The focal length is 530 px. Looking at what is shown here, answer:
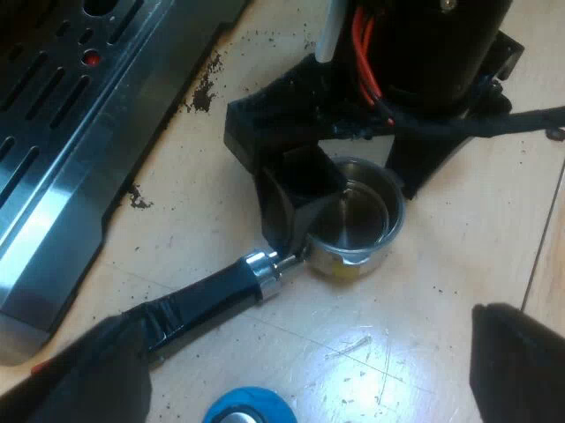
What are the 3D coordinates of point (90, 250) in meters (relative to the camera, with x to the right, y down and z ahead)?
(-0.111, 0.014, 0.300)

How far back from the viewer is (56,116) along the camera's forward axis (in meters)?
0.285

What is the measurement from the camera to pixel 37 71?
29.8 cm

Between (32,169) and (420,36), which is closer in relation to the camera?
(420,36)

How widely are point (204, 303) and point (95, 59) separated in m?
0.149

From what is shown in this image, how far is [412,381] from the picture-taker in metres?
0.283

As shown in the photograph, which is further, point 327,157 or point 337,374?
point 337,374

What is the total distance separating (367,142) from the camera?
0.342 meters

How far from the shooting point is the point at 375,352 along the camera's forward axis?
28.9cm

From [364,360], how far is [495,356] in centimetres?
18.8

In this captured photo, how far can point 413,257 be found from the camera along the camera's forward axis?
0.310 meters

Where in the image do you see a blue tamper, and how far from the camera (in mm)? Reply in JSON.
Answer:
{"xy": [252, 408], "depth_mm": 264}

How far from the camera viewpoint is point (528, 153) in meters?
0.334

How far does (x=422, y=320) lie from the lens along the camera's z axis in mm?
295

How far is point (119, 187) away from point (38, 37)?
0.098 m

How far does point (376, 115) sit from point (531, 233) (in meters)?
0.156

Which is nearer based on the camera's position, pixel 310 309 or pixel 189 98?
pixel 310 309

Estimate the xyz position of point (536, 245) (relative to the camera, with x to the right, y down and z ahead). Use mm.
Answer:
(142, 12, 310)
